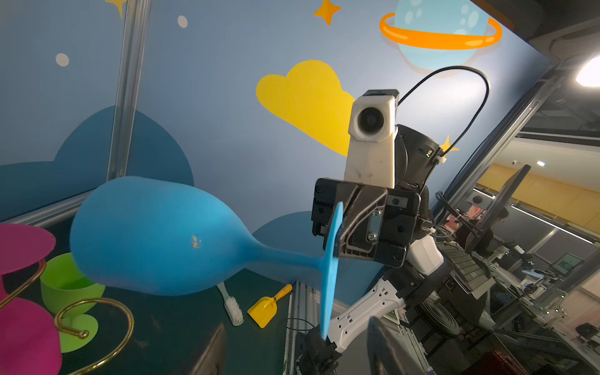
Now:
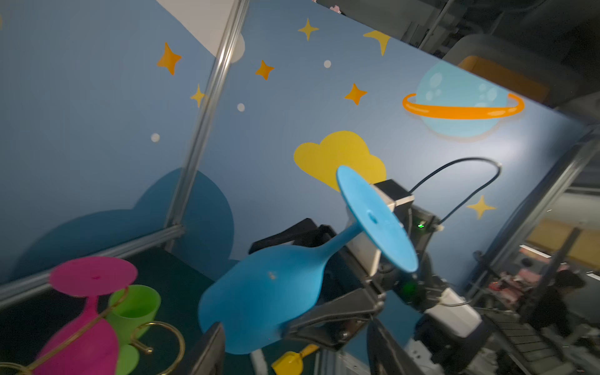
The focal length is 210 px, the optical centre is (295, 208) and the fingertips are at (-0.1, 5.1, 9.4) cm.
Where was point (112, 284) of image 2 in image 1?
[20, 259]
